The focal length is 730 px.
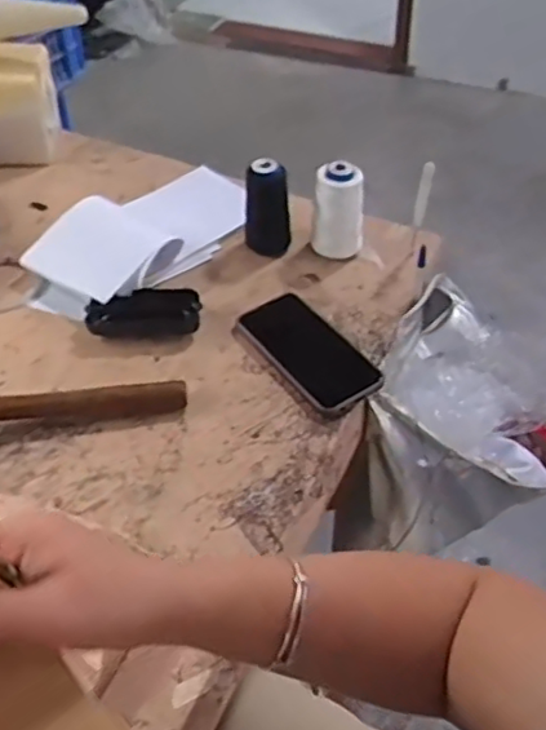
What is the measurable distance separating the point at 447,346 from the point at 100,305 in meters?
0.369

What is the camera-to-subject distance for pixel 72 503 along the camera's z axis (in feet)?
1.986

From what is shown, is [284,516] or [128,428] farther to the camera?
[128,428]

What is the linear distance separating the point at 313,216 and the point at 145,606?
56.1cm

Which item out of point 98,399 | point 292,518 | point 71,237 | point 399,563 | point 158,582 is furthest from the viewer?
point 71,237

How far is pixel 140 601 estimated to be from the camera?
1.201ft

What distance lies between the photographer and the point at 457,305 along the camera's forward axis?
81.4cm

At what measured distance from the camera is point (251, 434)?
25.67 inches

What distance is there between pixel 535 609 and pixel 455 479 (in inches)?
14.43

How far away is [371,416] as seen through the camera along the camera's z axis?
0.714 meters

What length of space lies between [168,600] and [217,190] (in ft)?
1.987

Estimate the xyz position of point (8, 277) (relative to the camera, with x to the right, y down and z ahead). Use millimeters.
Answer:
(-281, -93, 796)

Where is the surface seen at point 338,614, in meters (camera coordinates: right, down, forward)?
(0.037, 0.141, 0.416)

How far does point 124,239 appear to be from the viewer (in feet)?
2.618

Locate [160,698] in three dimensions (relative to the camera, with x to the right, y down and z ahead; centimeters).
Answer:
(-7.6, 22.5, 50.3)

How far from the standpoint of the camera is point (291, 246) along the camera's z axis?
32.93 inches

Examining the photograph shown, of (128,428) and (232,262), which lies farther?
(232,262)

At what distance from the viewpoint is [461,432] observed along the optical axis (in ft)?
2.406

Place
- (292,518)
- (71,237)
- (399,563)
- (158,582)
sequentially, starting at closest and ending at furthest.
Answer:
(158,582)
(399,563)
(292,518)
(71,237)

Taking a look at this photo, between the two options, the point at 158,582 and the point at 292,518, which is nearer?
the point at 158,582

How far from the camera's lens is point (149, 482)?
62.3 cm

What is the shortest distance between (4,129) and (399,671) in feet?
2.504

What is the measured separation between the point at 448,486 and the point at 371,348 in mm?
177
